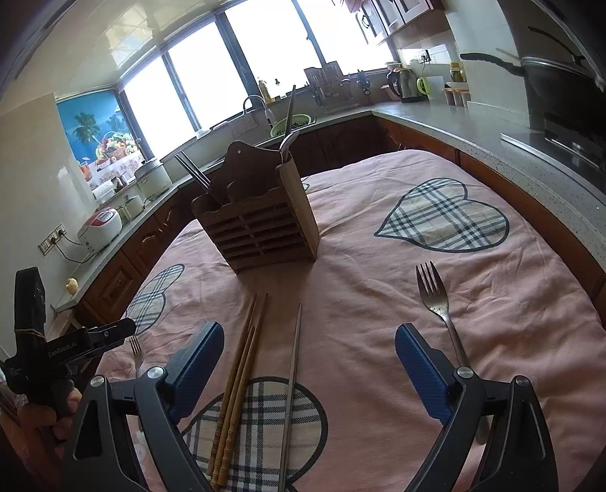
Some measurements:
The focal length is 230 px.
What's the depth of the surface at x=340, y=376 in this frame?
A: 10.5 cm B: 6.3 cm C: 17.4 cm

C

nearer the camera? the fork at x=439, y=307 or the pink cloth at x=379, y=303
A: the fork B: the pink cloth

A

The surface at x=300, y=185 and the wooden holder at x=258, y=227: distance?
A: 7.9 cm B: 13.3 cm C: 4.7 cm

A

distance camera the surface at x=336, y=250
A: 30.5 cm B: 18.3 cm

A

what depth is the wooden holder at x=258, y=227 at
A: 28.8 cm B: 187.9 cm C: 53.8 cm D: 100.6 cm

A

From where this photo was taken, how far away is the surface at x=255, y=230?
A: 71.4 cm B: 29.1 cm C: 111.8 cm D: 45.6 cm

B

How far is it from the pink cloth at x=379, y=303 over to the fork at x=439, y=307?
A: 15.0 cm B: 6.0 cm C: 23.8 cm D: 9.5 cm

B

